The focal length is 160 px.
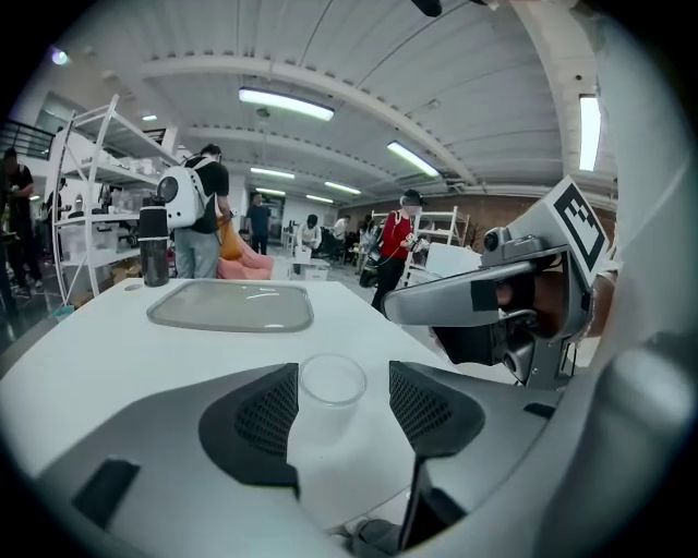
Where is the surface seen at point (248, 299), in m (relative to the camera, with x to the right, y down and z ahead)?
(-0.257, 0.050, 0.387)

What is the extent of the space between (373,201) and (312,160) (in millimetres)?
2550

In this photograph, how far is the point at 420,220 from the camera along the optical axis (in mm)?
4169

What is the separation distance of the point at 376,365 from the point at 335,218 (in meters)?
6.150

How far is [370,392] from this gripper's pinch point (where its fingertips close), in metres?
0.136

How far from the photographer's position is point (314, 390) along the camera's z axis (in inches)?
7.41

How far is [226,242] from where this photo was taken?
151.4cm

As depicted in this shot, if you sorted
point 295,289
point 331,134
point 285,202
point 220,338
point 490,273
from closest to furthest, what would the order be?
point 490,273, point 220,338, point 295,289, point 331,134, point 285,202

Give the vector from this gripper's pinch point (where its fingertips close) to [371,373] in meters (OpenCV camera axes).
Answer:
(0.029, 0.092, 0.125)

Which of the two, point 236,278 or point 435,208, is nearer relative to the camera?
point 236,278

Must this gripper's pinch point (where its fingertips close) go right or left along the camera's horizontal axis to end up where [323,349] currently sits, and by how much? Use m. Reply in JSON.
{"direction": "left", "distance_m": 0.050}

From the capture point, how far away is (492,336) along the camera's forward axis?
0.397 feet

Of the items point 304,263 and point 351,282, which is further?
point 351,282

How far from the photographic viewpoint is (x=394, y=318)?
11.9 cm

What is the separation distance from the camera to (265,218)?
3632 mm

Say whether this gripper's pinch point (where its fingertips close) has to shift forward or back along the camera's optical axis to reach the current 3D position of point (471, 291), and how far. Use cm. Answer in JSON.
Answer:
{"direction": "back", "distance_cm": 2.1}

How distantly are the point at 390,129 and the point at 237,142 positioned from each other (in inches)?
141.50

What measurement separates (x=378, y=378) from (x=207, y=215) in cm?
152.3

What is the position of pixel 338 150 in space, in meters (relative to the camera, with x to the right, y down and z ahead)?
(-0.210, -3.010, 3.270)

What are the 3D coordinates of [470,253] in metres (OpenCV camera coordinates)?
(0.927, -0.200, 1.070)

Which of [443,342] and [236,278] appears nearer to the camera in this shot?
[443,342]

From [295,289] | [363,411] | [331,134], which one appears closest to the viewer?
[363,411]

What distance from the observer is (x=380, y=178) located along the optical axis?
4.056 m

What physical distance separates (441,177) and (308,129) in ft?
10.126

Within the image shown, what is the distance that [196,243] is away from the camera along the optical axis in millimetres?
1034

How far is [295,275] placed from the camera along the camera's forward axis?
9.674 feet

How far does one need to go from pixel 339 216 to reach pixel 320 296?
5863 millimetres
